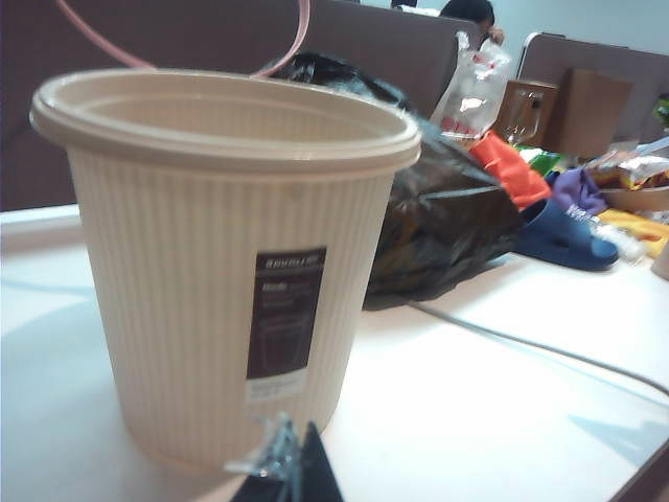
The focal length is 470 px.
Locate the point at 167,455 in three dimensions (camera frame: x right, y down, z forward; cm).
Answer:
(-13.3, 15.4, 36.1)

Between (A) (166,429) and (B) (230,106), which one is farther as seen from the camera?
(B) (230,106)

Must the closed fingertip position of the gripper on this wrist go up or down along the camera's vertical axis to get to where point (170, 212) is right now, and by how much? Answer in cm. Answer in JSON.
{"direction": "up", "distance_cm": 5.8}

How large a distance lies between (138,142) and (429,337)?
1.362 feet

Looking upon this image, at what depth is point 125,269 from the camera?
0.279 meters

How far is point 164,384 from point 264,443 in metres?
0.088

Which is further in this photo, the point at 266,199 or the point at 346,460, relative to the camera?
the point at 346,460

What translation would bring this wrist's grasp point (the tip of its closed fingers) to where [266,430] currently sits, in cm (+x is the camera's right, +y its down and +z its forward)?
(-4.7, 9.2, 25.2)

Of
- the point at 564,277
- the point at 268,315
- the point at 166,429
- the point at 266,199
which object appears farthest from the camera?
the point at 564,277

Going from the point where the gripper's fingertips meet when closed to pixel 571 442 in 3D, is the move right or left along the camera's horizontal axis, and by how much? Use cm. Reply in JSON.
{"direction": "right", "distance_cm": 21.6}

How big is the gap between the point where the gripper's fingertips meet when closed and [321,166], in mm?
164

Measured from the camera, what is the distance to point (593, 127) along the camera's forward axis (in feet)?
4.328

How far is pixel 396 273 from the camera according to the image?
0.571m

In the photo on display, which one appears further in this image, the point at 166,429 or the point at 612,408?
the point at 612,408

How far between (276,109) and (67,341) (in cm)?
30.8

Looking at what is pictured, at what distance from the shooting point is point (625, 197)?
94.2cm

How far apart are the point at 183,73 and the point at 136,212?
0.206 metres

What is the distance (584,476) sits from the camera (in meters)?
0.400

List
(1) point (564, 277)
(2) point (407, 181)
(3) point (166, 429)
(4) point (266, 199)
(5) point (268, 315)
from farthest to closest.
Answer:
1. (1) point (564, 277)
2. (2) point (407, 181)
3. (3) point (166, 429)
4. (5) point (268, 315)
5. (4) point (266, 199)

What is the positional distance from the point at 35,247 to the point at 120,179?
19.29 inches

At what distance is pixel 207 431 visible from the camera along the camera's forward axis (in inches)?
13.27

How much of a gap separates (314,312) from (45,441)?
0.796ft

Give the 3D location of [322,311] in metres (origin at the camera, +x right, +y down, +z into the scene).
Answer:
(-0.014, 0.039, 0.311)

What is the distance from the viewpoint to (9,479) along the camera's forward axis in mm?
333

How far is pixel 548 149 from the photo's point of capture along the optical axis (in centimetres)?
135.3

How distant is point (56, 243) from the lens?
0.650m

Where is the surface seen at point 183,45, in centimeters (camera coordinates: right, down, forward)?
(-23.0, -29.7, 68.6)
